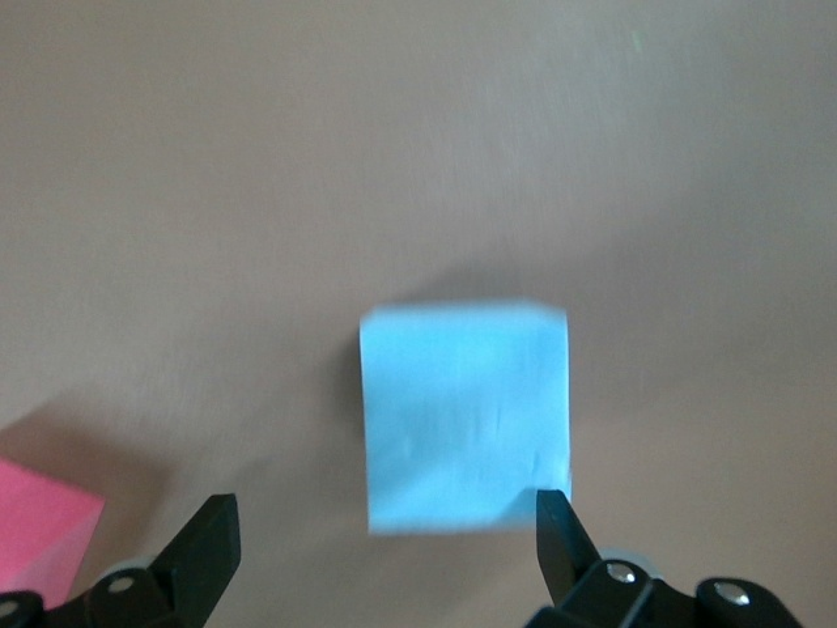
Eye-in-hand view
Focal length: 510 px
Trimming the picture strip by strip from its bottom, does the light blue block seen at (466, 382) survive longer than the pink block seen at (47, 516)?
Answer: Yes.
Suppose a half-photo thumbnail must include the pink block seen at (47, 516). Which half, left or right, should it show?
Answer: Left.
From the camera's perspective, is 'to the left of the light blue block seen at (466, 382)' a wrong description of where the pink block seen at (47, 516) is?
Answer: No.
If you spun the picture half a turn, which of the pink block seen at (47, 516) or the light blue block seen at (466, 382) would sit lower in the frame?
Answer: The light blue block.
